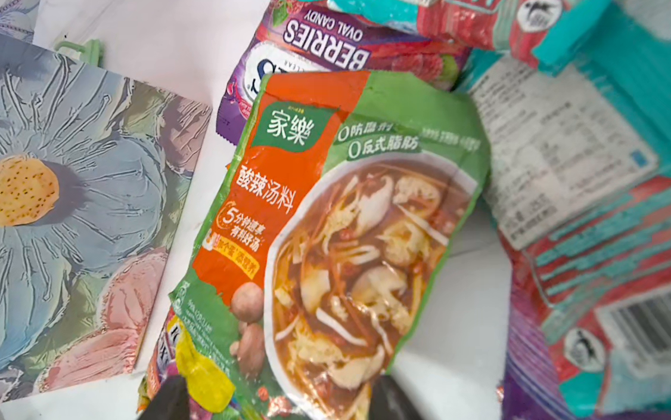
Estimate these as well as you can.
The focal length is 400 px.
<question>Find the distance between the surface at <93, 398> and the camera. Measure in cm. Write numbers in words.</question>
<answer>thirty-five centimetres</answer>
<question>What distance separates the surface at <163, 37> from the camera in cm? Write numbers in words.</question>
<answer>thirty-three centimetres</answer>
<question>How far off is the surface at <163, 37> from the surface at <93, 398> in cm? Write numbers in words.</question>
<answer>thirty-one centimetres</answer>
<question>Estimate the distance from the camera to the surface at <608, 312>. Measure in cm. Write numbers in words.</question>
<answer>thirteen centimetres</answer>
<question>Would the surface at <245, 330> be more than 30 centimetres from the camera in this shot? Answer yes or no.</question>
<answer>no</answer>
